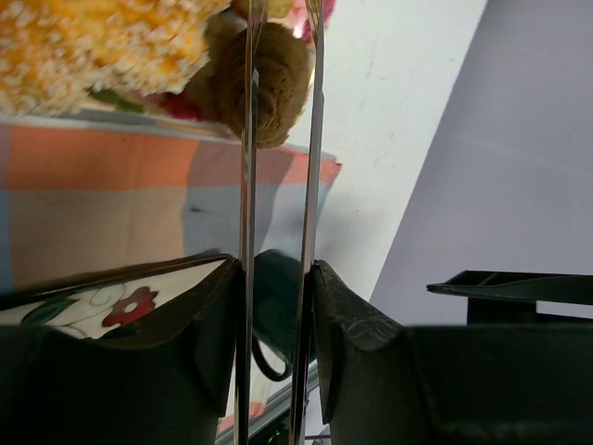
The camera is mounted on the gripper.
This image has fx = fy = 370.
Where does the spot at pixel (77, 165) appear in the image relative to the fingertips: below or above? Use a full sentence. The spot at pixel (77, 165) appears above the fingertips in the image.
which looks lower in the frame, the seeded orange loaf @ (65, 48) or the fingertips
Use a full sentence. In the frame, the fingertips appear lower than the seeded orange loaf @ (65, 48).
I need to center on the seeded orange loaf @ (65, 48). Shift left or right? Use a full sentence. In the photo, the seeded orange loaf @ (65, 48) is found to the left of the gripper.
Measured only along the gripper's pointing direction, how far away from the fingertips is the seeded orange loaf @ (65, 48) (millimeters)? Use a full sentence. The approach depth from the fingertips to the seeded orange loaf @ (65, 48) is about 23 millimeters.
